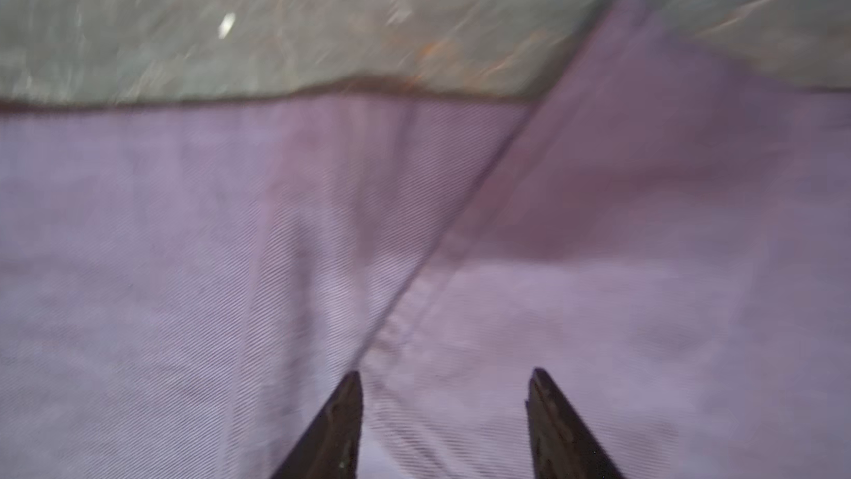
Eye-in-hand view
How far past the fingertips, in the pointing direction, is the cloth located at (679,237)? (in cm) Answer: I'd say 7.5cm.
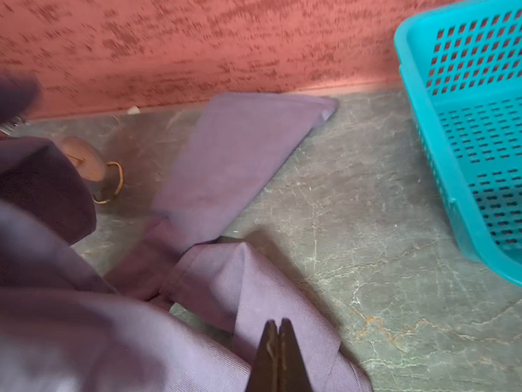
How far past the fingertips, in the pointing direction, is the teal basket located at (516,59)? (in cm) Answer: I'd say 26.1cm.
